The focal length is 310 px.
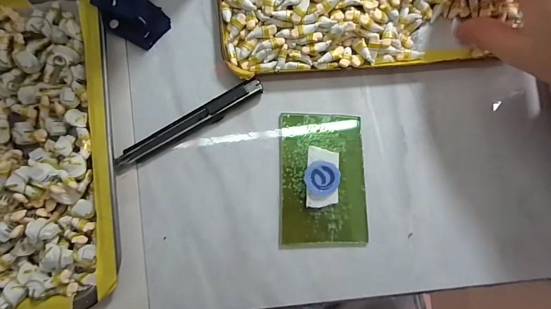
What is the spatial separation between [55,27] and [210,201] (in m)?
0.189

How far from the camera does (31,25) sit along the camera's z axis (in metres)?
0.249

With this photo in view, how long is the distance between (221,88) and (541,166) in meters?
0.263

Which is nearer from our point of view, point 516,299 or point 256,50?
point 256,50

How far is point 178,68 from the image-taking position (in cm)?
26.0

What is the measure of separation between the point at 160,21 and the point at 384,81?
19.2cm

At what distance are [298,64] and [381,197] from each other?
0.125 metres

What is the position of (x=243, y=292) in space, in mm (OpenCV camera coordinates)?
(-26, 110, 245)

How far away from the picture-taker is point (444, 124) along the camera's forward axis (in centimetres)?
25.0

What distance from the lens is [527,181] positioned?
0.797 feet

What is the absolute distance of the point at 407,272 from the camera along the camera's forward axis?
0.793 ft

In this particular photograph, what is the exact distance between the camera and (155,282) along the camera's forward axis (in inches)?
9.82

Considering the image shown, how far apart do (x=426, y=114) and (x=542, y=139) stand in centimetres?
9.1

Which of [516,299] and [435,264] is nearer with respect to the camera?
[435,264]

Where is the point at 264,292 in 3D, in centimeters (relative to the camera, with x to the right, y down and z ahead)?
(-0.9, 11.0, 24.5)

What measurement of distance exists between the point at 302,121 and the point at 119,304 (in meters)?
0.210

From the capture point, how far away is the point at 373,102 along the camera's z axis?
0.252 m

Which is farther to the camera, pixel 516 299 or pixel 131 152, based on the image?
pixel 516 299

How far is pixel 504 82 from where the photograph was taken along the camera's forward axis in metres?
0.250

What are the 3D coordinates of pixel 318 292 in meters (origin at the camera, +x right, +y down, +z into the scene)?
(0.034, 0.110, 0.245)

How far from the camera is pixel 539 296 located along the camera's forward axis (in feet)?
2.745
